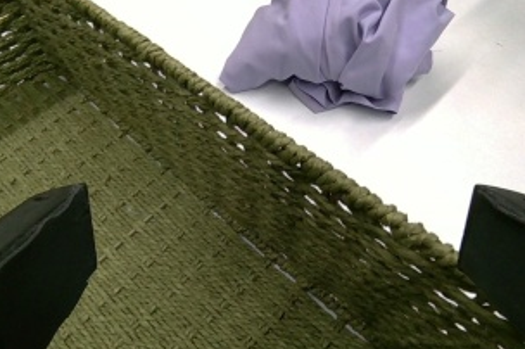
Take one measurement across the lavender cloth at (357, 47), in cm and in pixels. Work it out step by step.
Physical size: about 14.4 cm
Edges: (237, 47), (430, 47)
Apparent size = 430 - 237 = 193 px
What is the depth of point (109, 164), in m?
0.279
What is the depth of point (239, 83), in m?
0.307
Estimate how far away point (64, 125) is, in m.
0.301
